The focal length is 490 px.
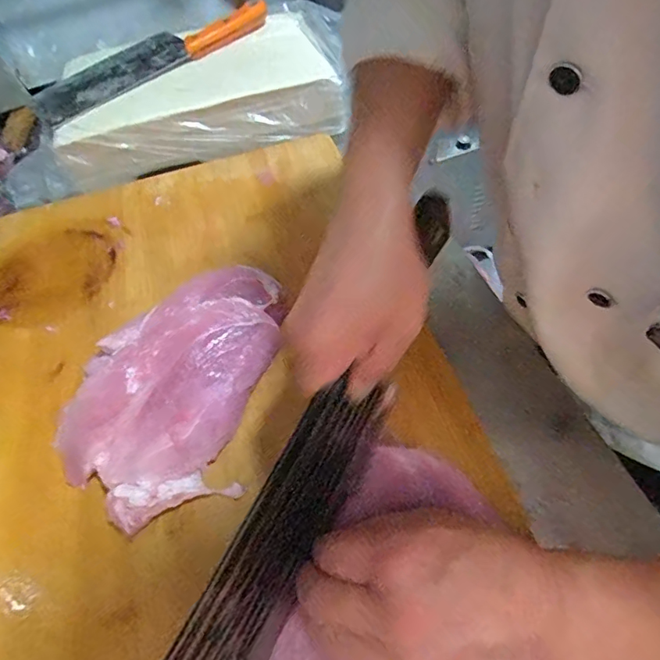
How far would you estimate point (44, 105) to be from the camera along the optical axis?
532 mm

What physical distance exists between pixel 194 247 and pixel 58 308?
12.6cm

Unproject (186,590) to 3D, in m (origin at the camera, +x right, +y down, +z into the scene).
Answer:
(-0.084, 0.153, 0.299)

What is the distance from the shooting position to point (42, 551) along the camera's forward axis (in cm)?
32.3

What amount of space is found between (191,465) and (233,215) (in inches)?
9.92

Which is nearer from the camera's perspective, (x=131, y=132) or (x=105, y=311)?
(x=105, y=311)

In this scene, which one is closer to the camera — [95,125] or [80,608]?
[80,608]

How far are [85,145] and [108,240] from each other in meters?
0.115

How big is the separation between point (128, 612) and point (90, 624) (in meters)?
0.021

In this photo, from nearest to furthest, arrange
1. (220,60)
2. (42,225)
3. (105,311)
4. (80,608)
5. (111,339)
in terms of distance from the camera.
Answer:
1. (80,608)
2. (111,339)
3. (105,311)
4. (42,225)
5. (220,60)

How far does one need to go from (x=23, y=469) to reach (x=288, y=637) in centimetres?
21.8

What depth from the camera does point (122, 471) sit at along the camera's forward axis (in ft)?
1.065

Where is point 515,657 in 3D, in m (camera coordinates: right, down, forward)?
(0.083, 0.147, 0.221)

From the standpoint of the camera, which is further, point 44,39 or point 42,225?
point 44,39

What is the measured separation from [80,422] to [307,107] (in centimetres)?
38.3

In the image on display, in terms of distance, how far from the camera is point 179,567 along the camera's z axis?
307 mm

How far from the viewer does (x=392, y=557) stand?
0.743ft

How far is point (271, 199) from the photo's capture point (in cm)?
48.2

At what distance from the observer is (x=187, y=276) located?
1.474ft

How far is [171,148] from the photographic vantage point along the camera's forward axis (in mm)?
523

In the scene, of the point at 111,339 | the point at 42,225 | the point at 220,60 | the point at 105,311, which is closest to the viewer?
the point at 111,339

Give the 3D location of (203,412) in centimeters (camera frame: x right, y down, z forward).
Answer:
(-8.4, 5.5, 33.4)

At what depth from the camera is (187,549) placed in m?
0.313
